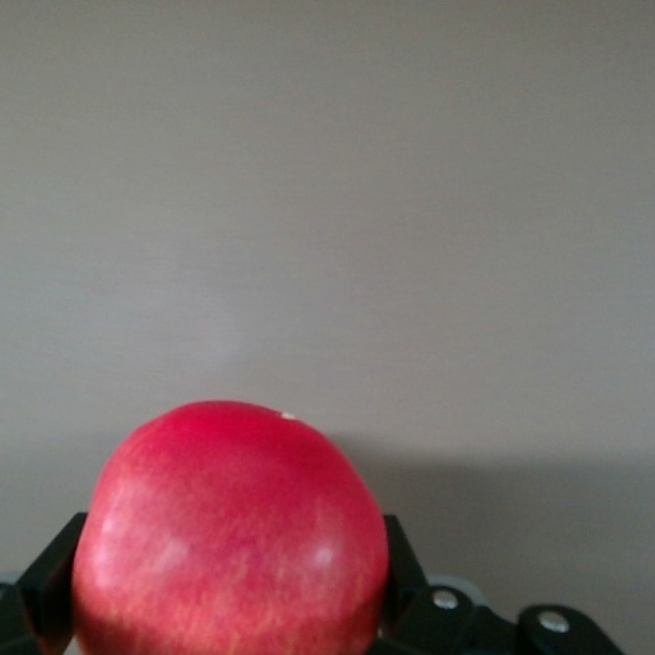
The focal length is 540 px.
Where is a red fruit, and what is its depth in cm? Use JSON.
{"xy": [233, 548], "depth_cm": 10.5}
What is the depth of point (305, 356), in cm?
22.6
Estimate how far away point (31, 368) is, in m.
0.236
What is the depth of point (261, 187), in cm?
23.5
